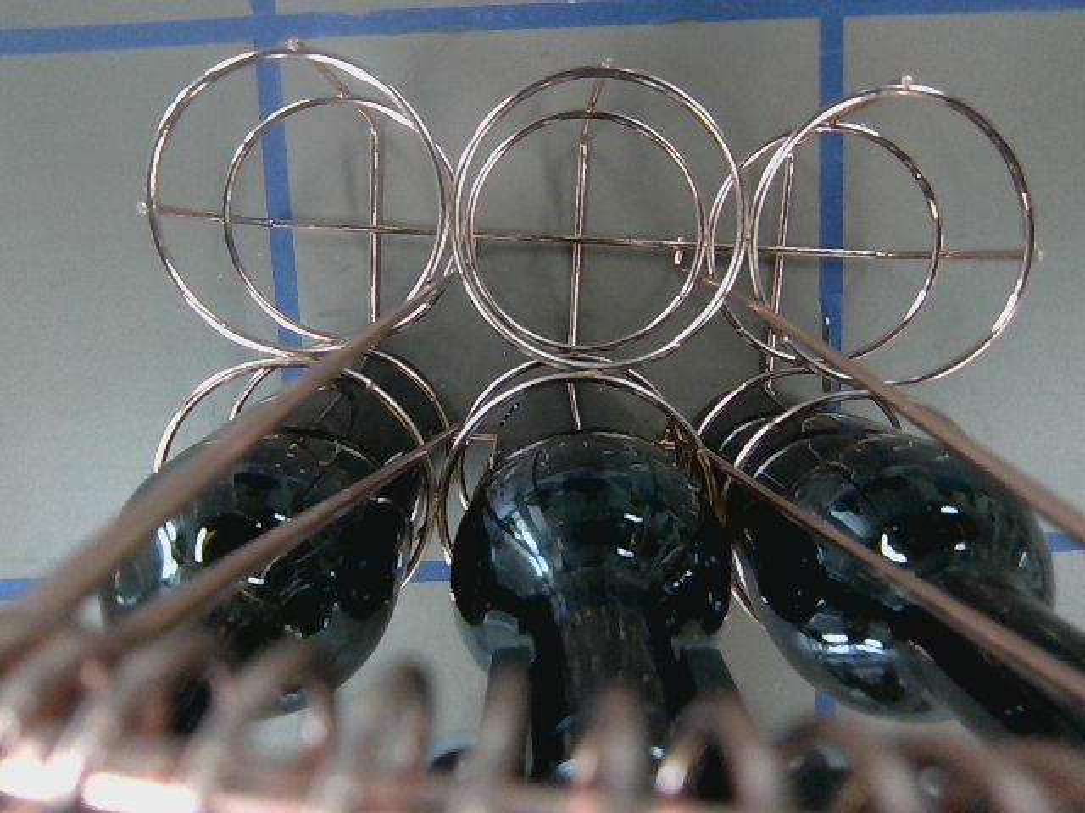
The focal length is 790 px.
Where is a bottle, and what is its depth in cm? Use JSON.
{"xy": [539, 537], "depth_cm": 18.3}
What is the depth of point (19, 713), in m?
0.12
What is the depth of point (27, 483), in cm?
35.4
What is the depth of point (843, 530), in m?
0.20
